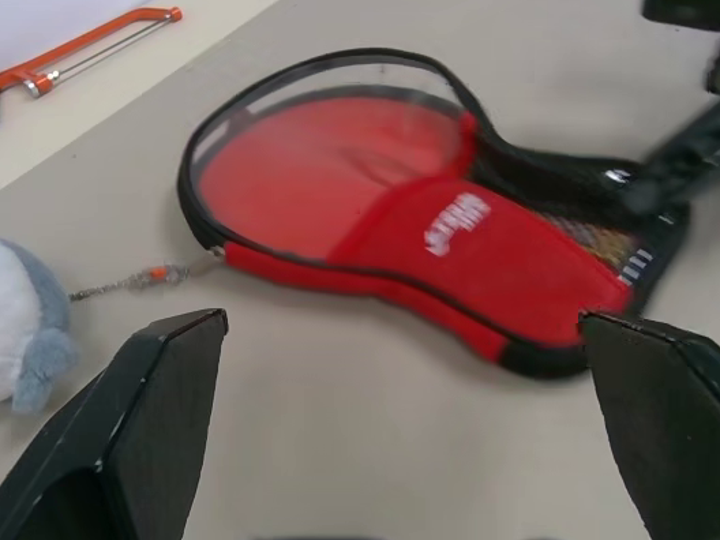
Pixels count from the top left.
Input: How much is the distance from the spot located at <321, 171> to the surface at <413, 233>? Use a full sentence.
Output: The Euclidean distance from the spot located at <321, 171> to the surface at <413, 233> measures 7.9 cm.
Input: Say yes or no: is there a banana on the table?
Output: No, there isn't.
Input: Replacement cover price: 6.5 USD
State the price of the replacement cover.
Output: The replacement cover costs 6.5 USD.
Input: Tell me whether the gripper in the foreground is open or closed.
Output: The gripper is open, with its two jaws spread wide apart.
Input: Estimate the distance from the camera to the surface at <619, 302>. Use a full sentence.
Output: In this image, the depth of the surface at <619, 302> is roughly 21.2 cm.
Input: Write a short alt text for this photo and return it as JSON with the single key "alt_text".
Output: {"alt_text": "A red and black paddle-shaped case with a clear window lies on a pale table, near a plush toy and an orange-framed saw, seen between dark gripper jaws."}
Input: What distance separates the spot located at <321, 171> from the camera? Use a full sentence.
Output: From the lens, the spot located at <321, 171> is about 30.1 cm away.
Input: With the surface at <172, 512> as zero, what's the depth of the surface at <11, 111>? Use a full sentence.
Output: The range offset of the surface at <11, 111> beyond the surface at <172, 512> is 39.1 cm.
